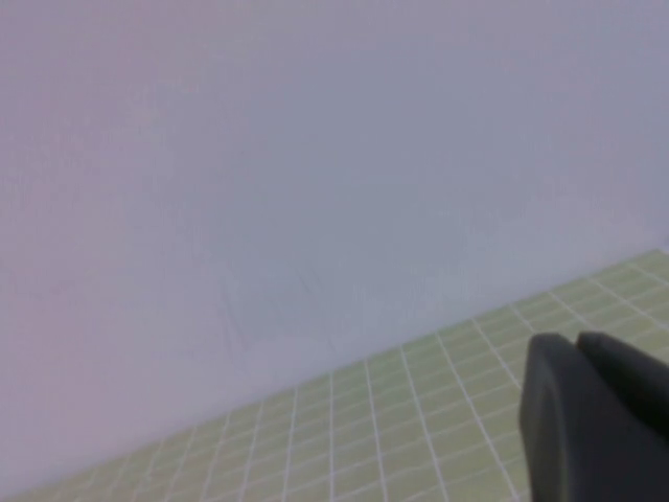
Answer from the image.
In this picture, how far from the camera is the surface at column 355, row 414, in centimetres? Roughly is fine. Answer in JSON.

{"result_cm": 64}

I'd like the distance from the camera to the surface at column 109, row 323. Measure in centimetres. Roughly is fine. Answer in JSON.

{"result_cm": 78}

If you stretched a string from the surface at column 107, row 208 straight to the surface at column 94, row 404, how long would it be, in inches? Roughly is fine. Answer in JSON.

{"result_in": 10}

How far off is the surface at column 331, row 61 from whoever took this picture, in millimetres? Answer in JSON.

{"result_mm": 668}

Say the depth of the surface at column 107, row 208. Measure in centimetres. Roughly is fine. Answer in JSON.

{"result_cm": 72}

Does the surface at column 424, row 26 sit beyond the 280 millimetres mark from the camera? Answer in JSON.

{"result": true}

